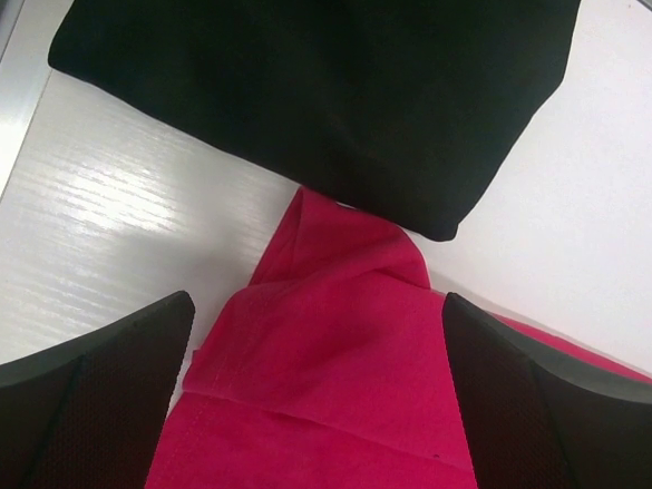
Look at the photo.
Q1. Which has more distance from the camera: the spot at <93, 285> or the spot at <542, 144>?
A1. The spot at <542, 144> is the farther one.

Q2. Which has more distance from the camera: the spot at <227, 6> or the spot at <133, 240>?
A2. The spot at <133, 240> is the farther one.

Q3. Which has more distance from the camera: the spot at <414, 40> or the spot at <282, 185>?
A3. The spot at <282, 185> is the farther one.

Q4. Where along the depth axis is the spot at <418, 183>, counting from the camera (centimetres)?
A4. 20.3 centimetres or so.

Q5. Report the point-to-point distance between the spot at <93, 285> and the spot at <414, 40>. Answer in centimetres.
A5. Approximately 18.3 centimetres.

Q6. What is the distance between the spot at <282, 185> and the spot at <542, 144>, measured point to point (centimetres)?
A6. Straight line: 16.3 centimetres.

